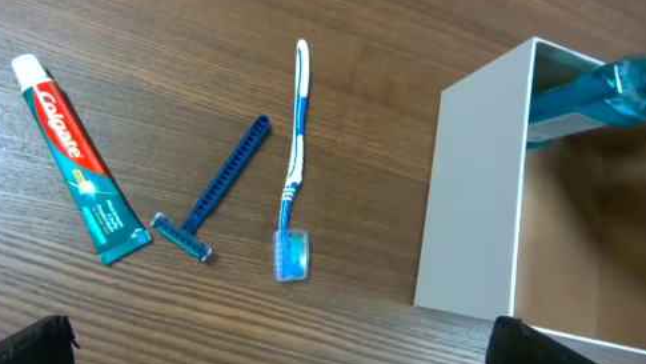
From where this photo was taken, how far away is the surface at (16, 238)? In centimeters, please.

25.8 centimeters

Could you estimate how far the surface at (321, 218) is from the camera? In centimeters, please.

33.1 centimeters

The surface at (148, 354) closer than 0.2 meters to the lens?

nope

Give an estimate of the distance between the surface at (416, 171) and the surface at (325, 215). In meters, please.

0.089 meters

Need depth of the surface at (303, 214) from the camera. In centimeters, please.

32.6 centimeters

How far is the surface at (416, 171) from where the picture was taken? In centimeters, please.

36.6 centimeters

